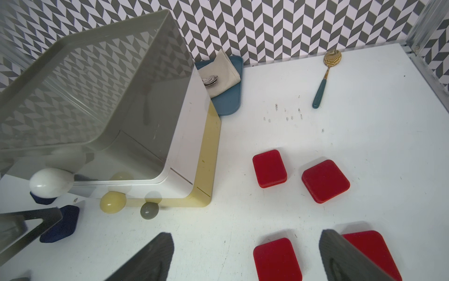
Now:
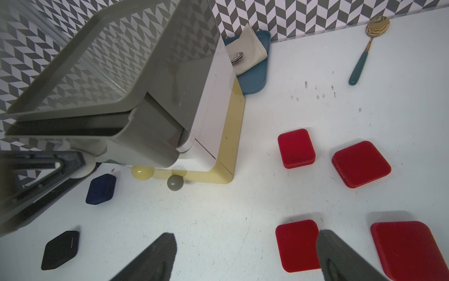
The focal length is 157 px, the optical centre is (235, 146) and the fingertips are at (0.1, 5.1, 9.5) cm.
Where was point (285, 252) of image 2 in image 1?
[263, 273]
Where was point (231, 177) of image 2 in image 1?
[209, 200]
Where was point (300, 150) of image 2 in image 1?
[273, 169]
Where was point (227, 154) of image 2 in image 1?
[204, 177]
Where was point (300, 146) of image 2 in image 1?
[273, 166]
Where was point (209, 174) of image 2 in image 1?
[186, 199]
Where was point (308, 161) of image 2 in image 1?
[280, 180]
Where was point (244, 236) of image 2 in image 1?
[223, 260]
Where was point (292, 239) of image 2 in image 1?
[269, 259]
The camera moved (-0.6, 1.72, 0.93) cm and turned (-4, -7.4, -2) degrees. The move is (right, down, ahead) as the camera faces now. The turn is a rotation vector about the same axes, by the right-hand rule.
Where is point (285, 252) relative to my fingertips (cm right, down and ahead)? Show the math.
Match in image 1: (263, 273)
Lens distortion: small
Without the rotation = (263, 273) rotated by (4, 7.4, 2) degrees = (278, 260)
Disparity in y = 260 − 252 = 8 px, too small to triangulate
Estimated depth ≈ 21.3 cm
Right of the camera ≈ 6.7 cm
Down from the camera ≈ 13.3 cm
From the fingertips = (right, down, depth) − fingertips = (6.7, 13.3, 21.3) − (0.1, 5.1, 9.5) = (6.6, 8.2, 11.8) cm
If I closed now, would that point be between the fingertips? no
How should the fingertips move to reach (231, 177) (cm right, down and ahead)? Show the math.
Match in image 1: (209, 200)
Lens distortion: small, but non-square pixels can throw off triangulation
Estimated depth ≈ 29.4 cm
Right of the camera ≈ -0.7 cm
Down from the camera ≈ 5.4 cm
From the fingertips = (right, down, depth) − fingertips = (-0.7, 5.4, 29.4) − (0.1, 5.1, 9.5) = (-0.8, 0.3, 19.9) cm
If I closed now, would that point be between the fingertips? no
